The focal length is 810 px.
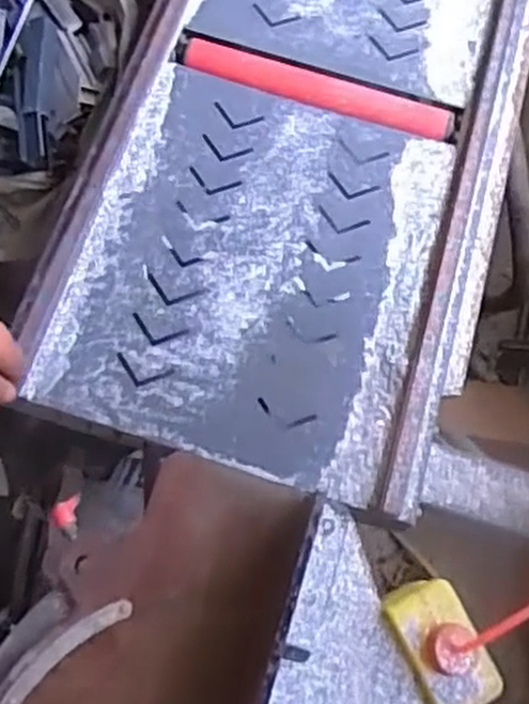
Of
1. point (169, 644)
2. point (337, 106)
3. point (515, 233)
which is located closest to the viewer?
point (169, 644)

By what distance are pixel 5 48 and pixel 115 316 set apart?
383 mm

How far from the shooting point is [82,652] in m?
0.69

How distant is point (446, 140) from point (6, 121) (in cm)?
50.9

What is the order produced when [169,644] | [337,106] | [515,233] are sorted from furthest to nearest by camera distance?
[515,233], [337,106], [169,644]

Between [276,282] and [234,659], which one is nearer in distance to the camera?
[234,659]

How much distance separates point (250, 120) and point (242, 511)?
412mm

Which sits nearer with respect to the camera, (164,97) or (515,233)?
(164,97)

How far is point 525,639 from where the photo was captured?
4.257ft

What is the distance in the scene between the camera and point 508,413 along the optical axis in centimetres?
143.4

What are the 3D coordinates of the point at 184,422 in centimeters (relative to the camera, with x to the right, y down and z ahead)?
(-7.5, 6.4, 75.4)

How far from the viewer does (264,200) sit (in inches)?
32.55

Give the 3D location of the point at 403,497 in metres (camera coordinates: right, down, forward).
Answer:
(0.123, 0.127, 0.736)

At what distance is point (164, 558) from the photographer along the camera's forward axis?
0.71 m

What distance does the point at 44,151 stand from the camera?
0.90 m

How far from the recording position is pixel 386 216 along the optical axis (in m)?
0.84

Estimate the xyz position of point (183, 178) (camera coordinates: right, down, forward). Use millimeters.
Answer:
(-85, -182, 827)

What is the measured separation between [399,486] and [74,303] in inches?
13.76

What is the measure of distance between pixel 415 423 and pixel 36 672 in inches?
15.25

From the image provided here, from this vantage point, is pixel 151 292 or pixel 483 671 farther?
pixel 151 292

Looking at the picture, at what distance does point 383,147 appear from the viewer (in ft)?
2.83

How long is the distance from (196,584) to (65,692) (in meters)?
0.13

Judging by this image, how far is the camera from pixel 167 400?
76.1cm
